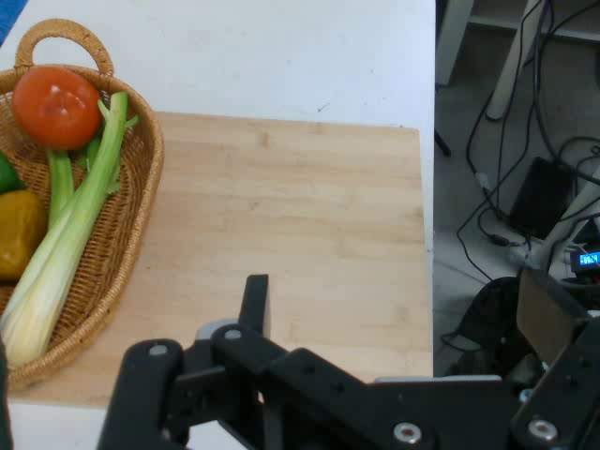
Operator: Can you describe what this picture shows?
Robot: A black robot gripper is over a white table with a wooden board and a wicker basket of vegetables, and cables lie on the floor to the right.
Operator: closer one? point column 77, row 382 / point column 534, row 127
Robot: Point column 77, row 382.
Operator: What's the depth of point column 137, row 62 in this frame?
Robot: 780 mm.
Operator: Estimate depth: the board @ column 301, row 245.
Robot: 609 mm.
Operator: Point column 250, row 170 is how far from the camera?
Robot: 662 mm.
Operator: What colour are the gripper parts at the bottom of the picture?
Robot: The gripper parts are mostly black.
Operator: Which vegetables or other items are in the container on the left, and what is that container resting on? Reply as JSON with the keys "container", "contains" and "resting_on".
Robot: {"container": "wicker basket", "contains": ["tomato", "long green and white stalk vegetable", "yellow vegetable", "green vegetable"], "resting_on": "wooden board"}
